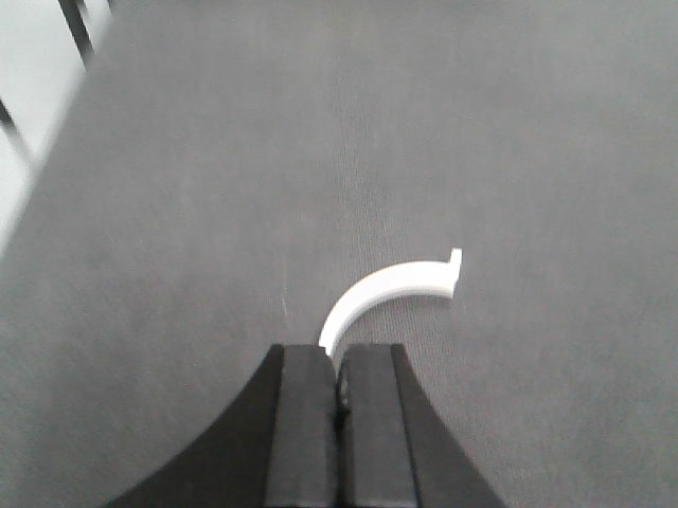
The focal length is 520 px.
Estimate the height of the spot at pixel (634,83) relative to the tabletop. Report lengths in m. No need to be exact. 0.00
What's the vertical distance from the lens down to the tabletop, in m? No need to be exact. 0.36
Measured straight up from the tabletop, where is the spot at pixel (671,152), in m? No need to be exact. 0.00
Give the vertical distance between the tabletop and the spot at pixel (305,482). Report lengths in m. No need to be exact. 0.28
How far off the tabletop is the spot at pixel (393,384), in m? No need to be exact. 0.27
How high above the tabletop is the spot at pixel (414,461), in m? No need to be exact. 0.28
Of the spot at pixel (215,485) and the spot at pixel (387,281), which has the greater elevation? spot at pixel (215,485)
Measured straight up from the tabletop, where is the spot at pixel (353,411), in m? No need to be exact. 0.27
